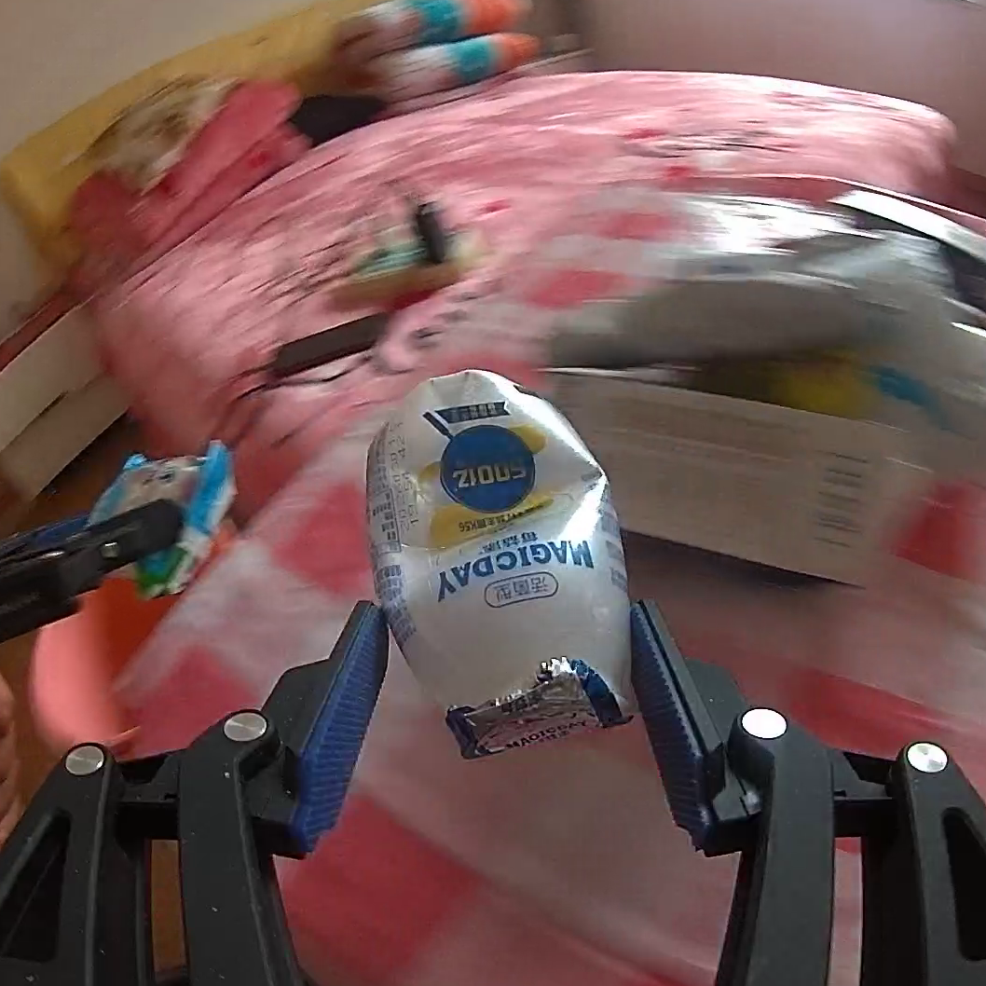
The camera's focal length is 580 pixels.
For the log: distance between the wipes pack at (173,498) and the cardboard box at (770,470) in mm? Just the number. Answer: 226
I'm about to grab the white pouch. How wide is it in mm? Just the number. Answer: 53
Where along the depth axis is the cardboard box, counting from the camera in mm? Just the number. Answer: 178
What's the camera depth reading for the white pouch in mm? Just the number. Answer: 111
